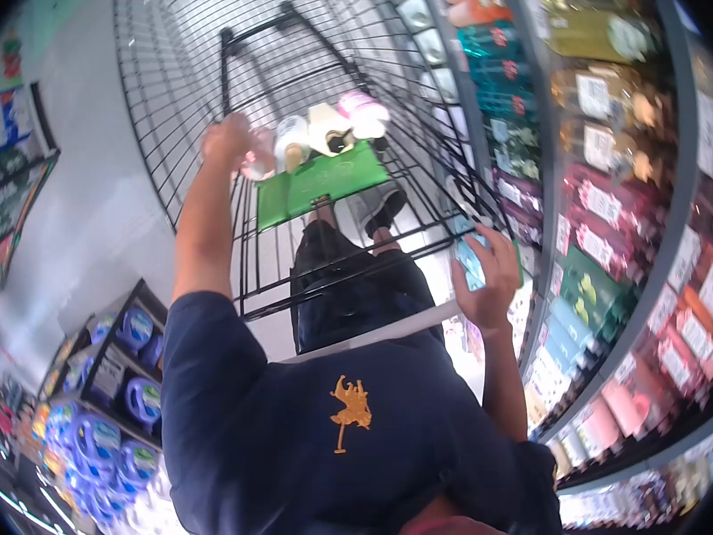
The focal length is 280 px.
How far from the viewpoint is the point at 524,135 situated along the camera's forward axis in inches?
21.16

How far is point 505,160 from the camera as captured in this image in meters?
0.663

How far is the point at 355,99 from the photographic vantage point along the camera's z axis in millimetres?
561

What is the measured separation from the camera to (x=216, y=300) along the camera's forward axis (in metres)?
0.226

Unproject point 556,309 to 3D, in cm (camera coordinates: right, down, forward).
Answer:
(60.5, 12.6, 65.8)

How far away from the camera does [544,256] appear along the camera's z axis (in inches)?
23.77

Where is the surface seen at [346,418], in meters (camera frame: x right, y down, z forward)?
(-0.008, 0.122, 0.198)

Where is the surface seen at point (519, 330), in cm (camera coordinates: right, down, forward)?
(71.5, 27.4, 102.4)

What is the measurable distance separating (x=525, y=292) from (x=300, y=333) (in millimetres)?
824

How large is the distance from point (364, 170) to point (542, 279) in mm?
583

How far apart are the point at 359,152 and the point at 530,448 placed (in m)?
0.606

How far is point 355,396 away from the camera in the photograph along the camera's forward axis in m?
0.227

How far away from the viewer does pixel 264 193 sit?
1.796 ft

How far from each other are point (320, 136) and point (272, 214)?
18.6cm

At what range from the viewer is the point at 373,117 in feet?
1.657

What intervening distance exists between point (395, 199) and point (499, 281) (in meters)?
1.008

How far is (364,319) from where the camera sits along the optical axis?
521mm
